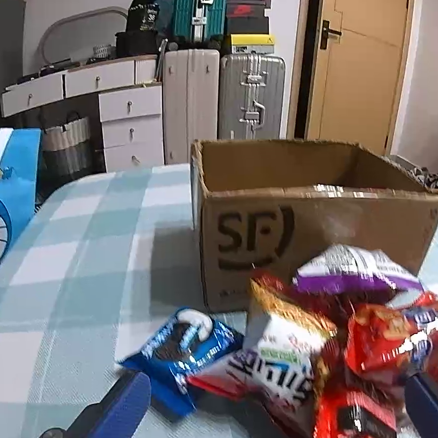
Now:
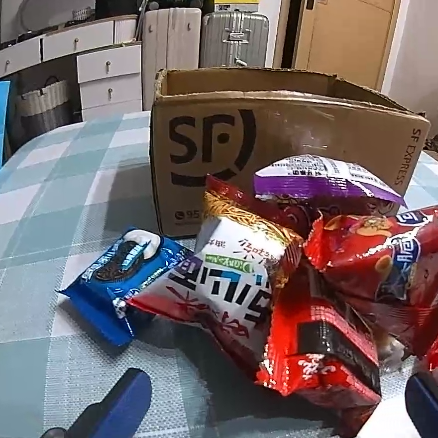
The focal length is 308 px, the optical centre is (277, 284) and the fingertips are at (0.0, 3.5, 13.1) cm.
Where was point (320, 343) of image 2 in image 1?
[354, 422]
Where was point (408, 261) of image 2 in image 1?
[422, 357]
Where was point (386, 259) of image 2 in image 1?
[405, 358]
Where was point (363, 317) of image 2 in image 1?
[380, 393]
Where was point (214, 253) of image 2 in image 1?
[268, 348]
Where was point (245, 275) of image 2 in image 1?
[293, 365]
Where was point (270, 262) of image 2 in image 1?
[313, 354]
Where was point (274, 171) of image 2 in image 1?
[314, 270]
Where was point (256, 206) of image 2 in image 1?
[296, 298]
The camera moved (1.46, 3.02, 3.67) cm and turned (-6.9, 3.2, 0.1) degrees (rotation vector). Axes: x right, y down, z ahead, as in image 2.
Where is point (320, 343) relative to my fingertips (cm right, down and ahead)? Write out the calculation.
Match in image 1: (354, 422)
Lens distortion: too large to triangulate
Estimated depth ≈ 11.5 cm
Right of the camera = (x - centre x) * depth / focal length = (320 - 277) * 11.5 / 308 = 1.6 cm
Down from the camera = (y - centre y) * depth / focal length = (343 - 284) * 11.5 / 308 = 2.2 cm
Offset = (right, down, depth) - fingertips = (1.6, 2.2, 11.5) - (0.0, 3.5, 13.1) = (1.6, -1.3, -1.6) cm
Between the fingers? maybe
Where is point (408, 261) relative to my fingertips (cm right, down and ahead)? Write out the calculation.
Match in image 1: (422, 357)
Lens distortion: too large to triangulate
Estimated depth ≈ 11.9 cm
Right of the camera ≈ 5.5 cm
Down from the camera ≈ -1.0 cm
Offset = (right, down, depth) - fingertips = (5.5, -1.0, 11.9) - (0.0, 3.5, 13.1) = (5.5, -4.5, -1.2) cm
Between the fingers? no
